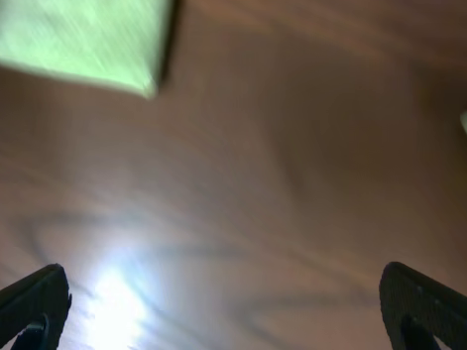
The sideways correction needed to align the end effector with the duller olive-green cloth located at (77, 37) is 4.2 inches left.
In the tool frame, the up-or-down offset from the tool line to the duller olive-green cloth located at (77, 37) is 2.5 inches up.
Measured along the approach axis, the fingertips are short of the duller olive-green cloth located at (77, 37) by 7.2 inches.
